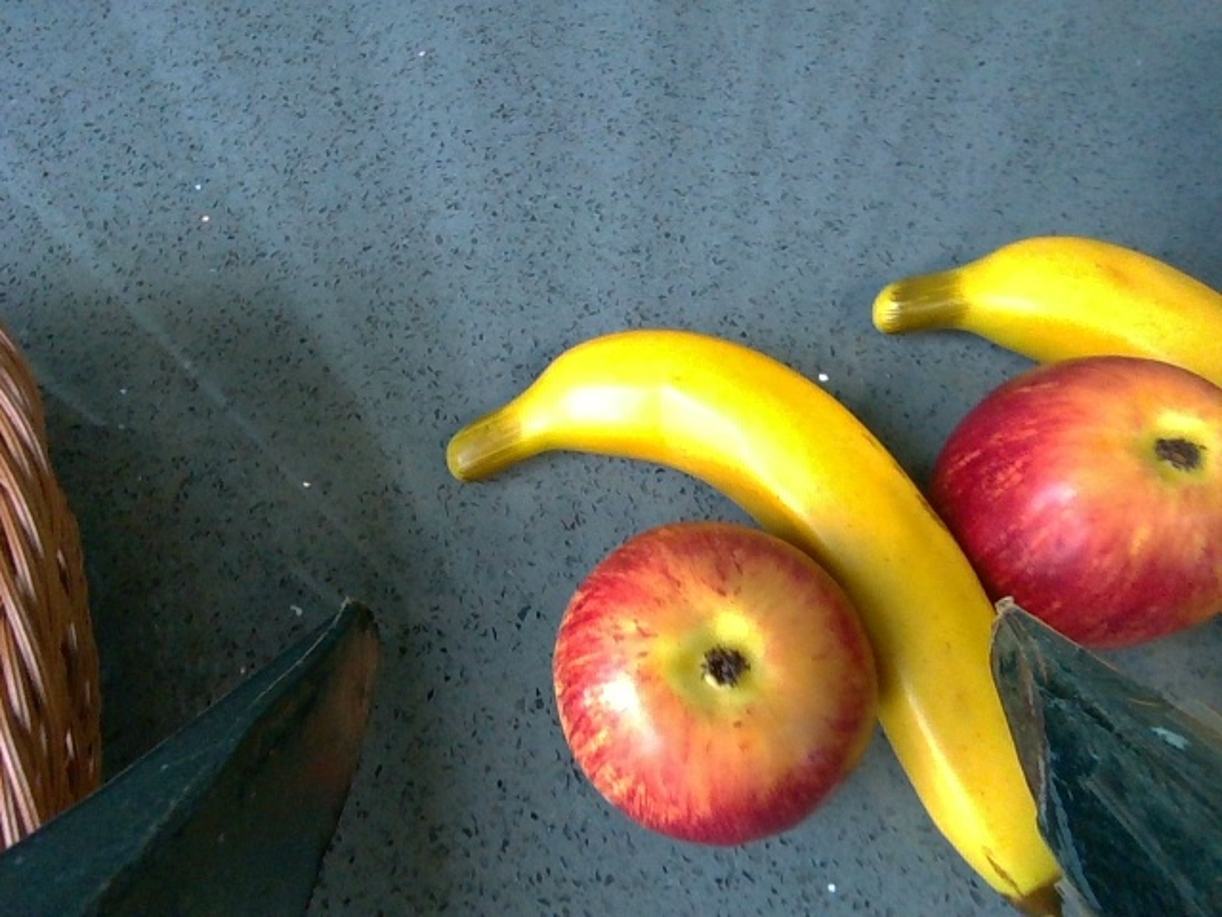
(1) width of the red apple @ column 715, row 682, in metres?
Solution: 0.066 meters
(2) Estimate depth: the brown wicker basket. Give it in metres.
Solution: 0.142 meters
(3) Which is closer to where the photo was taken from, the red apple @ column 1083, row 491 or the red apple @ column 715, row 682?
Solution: The red apple @ column 715, row 682
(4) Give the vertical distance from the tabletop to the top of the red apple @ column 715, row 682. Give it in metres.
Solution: 0.067 meters
